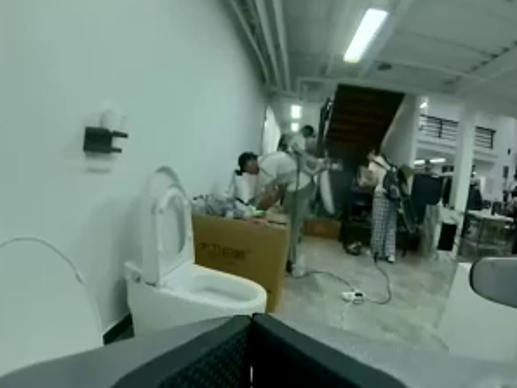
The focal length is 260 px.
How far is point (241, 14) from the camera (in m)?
2.33
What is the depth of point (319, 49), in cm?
365.4
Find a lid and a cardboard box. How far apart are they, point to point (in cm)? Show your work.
Lid: pixel (162, 207), depth ≈ 116.5 cm
Cardboard box: pixel (248, 249), depth ≈ 175.2 cm
Difference in the image plane ≈ 51.0 cm
Depth difference = 175.2 − 116.5 = 58.7 cm
Distance = √(difference in the image plane² + depth difference²) = √(51.0² + 58.7²) = 77.8 cm
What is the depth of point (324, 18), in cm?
281.7
